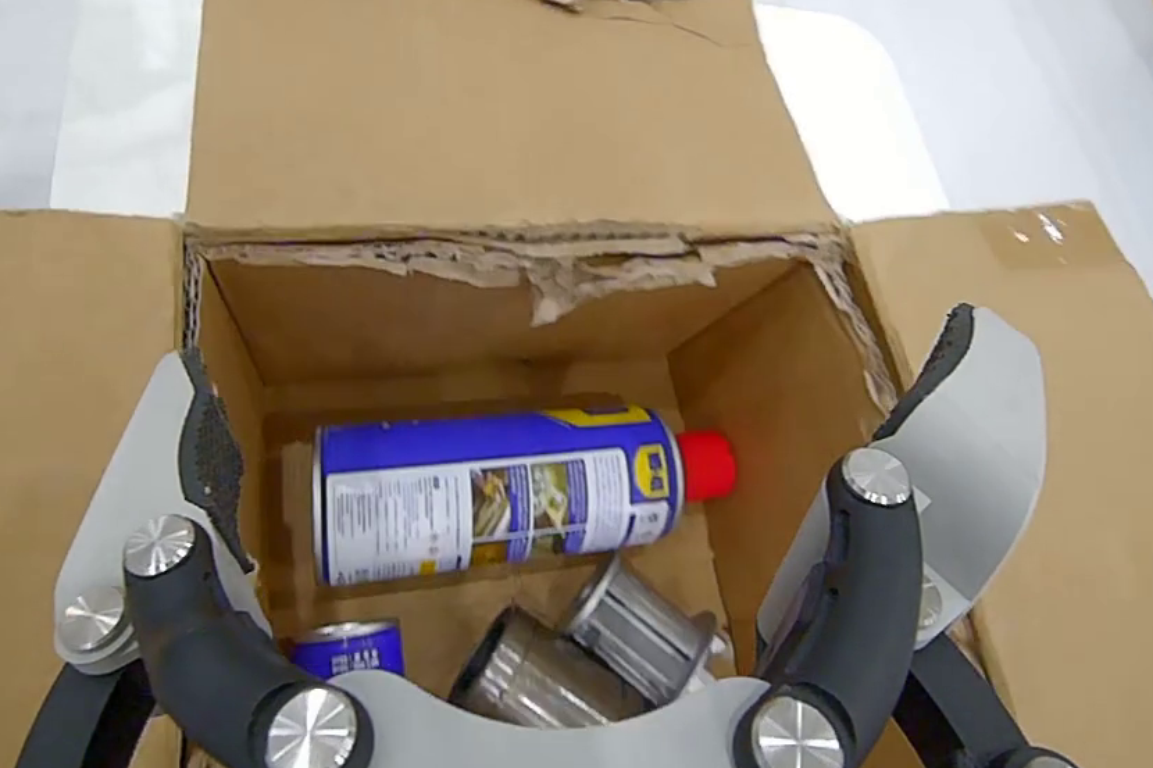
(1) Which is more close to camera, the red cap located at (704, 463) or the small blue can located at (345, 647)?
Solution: The small blue can is nearer.
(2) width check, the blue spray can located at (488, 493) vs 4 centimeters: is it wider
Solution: yes
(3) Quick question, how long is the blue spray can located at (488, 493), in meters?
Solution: It comes to about 0.188 meters.
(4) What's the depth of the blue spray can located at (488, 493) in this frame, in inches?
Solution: It's about 10.9 inches away.
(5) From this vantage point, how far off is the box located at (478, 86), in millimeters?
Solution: Close to 242 millimeters.
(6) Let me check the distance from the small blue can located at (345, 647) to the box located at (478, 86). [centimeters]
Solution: roughly 22.0 centimeters
